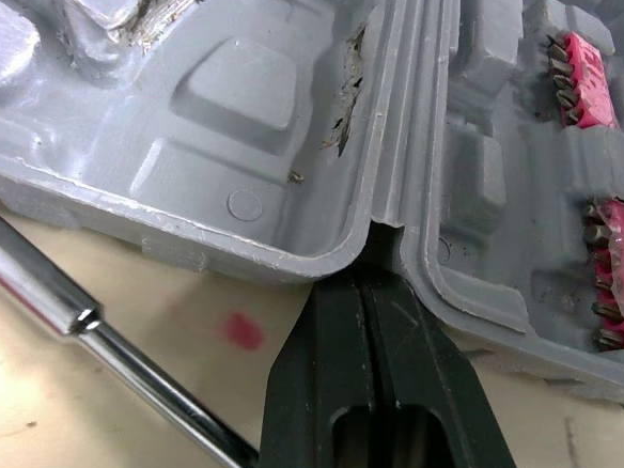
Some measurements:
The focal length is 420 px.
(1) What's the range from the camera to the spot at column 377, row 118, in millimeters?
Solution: 92 mm
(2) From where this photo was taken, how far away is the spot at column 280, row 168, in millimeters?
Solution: 107 mm
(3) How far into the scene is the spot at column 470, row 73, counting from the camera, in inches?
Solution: 5.3 in
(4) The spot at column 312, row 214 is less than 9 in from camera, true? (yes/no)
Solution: yes
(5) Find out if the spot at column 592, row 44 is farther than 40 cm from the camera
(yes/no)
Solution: no
